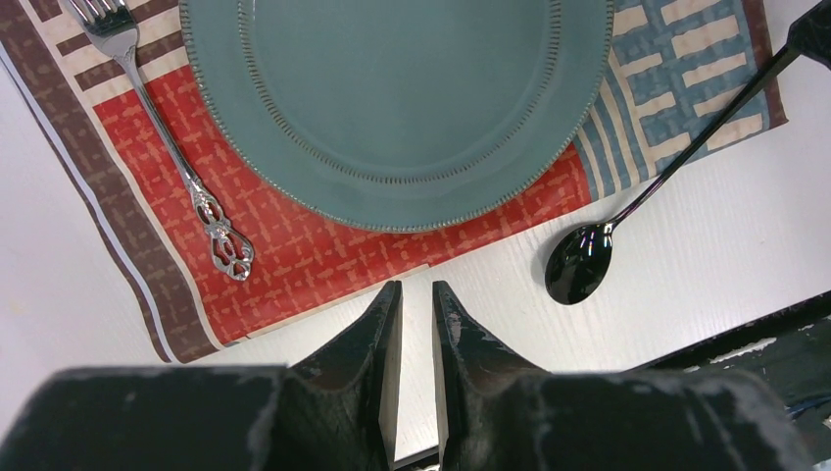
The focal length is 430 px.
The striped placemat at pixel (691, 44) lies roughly 21.9 centimeters from the fingertips.
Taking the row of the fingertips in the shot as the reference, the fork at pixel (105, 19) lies above it.
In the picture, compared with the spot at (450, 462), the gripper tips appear higher.
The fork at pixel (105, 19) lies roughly 22.9 centimeters from the fingertips.
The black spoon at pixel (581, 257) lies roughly 14.8 centimeters from the fingertips.
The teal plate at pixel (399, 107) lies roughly 12.7 centimeters from the fingertips.
